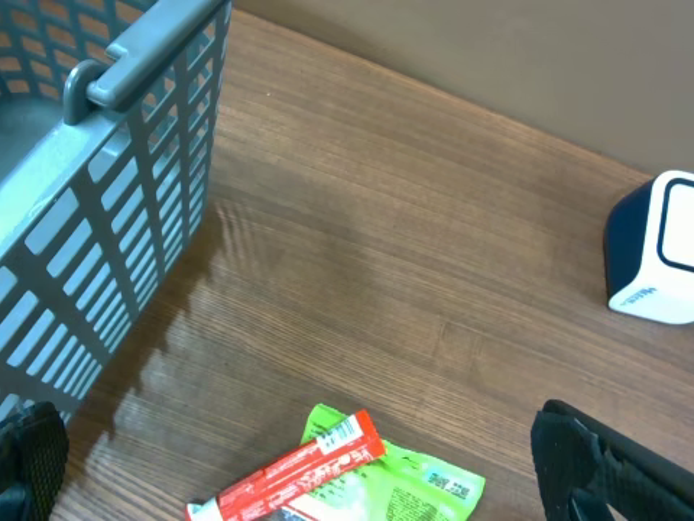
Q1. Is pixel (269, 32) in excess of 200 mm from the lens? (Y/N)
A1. Y

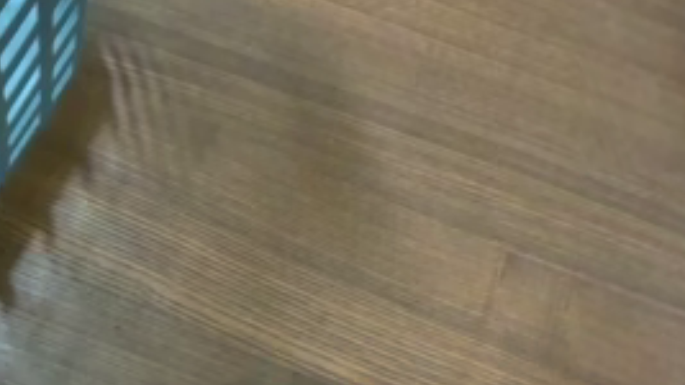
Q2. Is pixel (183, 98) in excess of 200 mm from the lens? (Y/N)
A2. Y

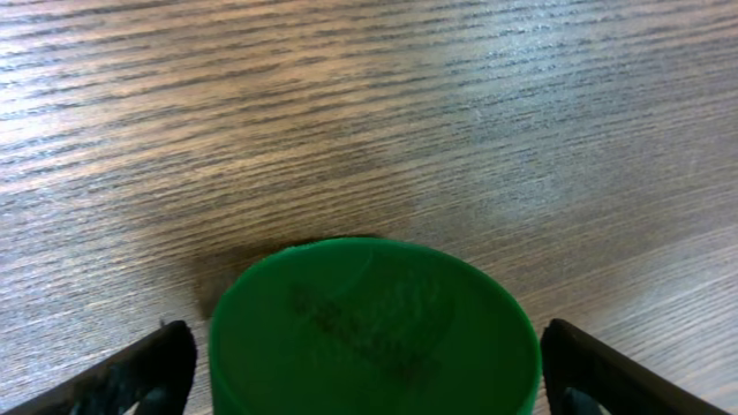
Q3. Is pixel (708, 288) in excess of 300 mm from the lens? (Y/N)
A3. N

